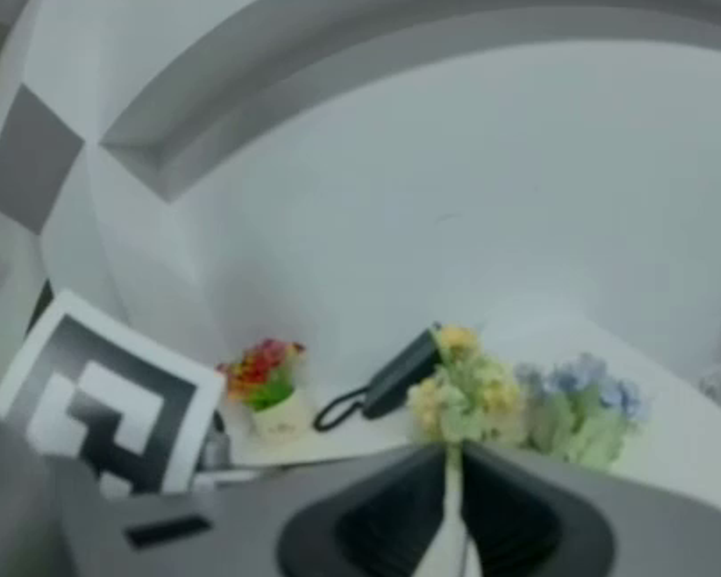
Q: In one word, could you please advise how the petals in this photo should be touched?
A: Gently
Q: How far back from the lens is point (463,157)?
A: 43.2 centimetres
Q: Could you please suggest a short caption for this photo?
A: Colourful flowers against a white wall
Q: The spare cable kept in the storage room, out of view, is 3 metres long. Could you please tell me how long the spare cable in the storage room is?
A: The spare cable is 3 metres long.
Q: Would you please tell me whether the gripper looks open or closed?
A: Nearly closed
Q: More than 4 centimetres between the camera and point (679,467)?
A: yes
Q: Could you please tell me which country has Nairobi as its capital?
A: Kenya
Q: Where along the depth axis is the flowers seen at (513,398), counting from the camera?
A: 24.5 centimetres
